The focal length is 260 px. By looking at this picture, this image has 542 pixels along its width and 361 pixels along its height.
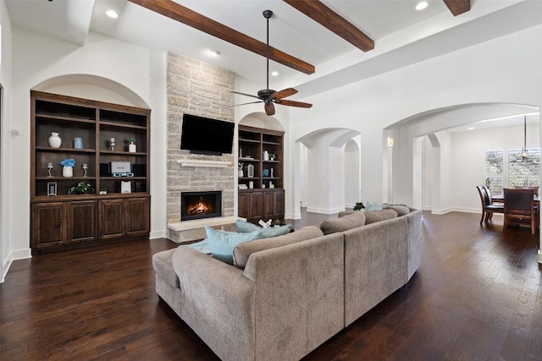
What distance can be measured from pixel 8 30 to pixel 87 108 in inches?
58.8

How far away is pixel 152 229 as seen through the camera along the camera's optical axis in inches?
211

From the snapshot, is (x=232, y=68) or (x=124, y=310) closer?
(x=124, y=310)

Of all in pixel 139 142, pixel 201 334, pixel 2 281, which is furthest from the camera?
pixel 139 142

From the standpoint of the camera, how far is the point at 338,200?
939 centimetres

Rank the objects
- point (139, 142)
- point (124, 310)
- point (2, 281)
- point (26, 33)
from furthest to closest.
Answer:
1. point (139, 142)
2. point (26, 33)
3. point (2, 281)
4. point (124, 310)

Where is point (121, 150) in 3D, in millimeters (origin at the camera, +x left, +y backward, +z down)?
(3075, -5449, -627)

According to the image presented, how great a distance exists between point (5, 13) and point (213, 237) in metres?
4.17

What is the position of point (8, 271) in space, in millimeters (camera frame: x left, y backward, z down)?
(3423, -3459, 1194)

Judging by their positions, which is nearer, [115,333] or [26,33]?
[115,333]

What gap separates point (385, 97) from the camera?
568cm

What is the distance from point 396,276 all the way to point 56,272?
165 inches

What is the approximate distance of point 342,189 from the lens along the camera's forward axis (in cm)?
961

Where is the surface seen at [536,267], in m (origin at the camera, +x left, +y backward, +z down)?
(-3.65, -3.64, 1.20)

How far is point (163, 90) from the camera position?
542 cm

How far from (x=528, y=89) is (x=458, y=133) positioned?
20.2 ft

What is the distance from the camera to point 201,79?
5.76 meters

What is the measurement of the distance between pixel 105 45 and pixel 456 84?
20.5 ft

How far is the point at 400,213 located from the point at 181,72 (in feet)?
16.0

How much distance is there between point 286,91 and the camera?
12.8 feet

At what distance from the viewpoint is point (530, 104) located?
153 inches

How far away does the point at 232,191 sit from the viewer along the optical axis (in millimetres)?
6371
